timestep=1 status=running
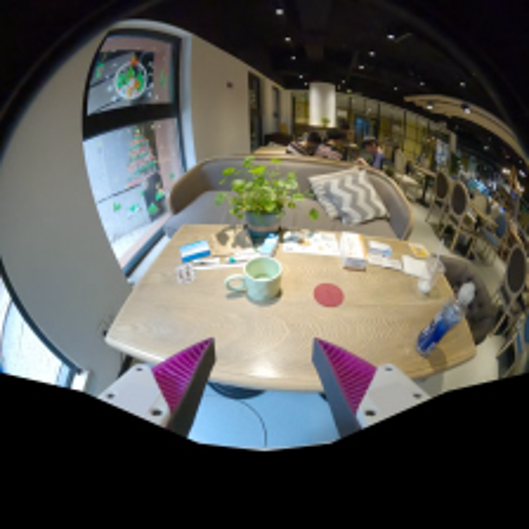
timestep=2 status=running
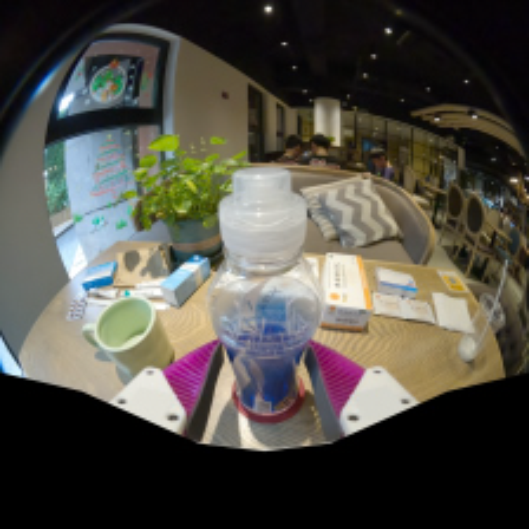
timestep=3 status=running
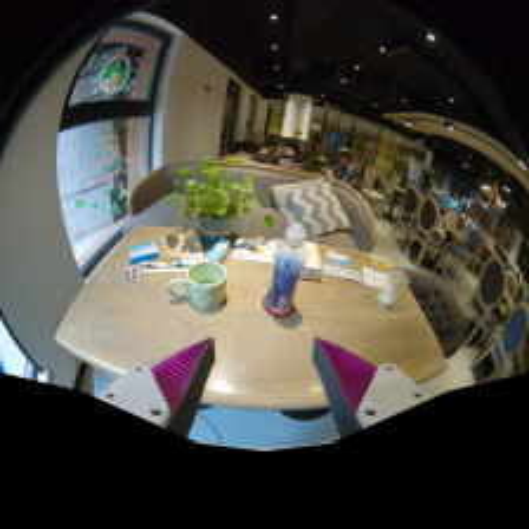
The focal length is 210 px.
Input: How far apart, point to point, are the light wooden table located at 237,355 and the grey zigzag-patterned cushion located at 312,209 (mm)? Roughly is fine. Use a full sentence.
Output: The distance from the light wooden table located at 237,355 to the grey zigzag-patterned cushion located at 312,209 is 1252 mm.
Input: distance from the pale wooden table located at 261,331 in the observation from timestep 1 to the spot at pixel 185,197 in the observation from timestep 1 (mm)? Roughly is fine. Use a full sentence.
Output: The direct distance between the pale wooden table located at 261,331 in the observation from timestep 1 and the spot at pixel 185,197 in the observation from timestep 1 works out to 1359 mm.
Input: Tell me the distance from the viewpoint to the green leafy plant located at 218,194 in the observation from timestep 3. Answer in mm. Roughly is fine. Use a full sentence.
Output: From where the picture was taken, the green leafy plant located at 218,194 in the observation from timestep 3 is about 623 mm away.
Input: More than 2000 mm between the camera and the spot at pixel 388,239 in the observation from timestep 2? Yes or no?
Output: no
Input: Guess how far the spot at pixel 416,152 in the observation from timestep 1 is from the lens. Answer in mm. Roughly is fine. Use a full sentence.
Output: Looking through the camera, the spot at pixel 416,152 in the observation from timestep 1 is about 4531 mm away.
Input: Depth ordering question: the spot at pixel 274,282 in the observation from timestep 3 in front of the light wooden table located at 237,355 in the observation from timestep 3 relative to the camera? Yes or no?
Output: no
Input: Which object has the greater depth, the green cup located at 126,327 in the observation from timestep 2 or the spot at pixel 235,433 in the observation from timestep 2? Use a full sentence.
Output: Between the green cup located at 126,327 in the observation from timestep 2 and the spot at pixel 235,433 in the observation from timestep 2, the object deeper in the scene is the green cup located at 126,327 in the observation from timestep 2.
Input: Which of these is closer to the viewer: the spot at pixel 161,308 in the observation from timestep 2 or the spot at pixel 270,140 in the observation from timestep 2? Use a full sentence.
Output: Between the spot at pixel 161,308 in the observation from timestep 2 and the spot at pixel 270,140 in the observation from timestep 2, the lens is nearest to the spot at pixel 161,308 in the observation from timestep 2.
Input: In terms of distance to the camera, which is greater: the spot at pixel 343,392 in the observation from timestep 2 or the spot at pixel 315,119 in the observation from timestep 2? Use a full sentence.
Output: Given the spot at pixel 343,392 in the observation from timestep 2 and the spot at pixel 315,119 in the observation from timestep 2, the farther one from the lens is the spot at pixel 315,119 in the observation from timestep 2.
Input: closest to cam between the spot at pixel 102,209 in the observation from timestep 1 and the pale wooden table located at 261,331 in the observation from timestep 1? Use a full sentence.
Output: Between the spot at pixel 102,209 in the observation from timestep 1 and the pale wooden table located at 261,331 in the observation from timestep 1, the one that comes first in depth is the pale wooden table located at 261,331 in the observation from timestep 1.
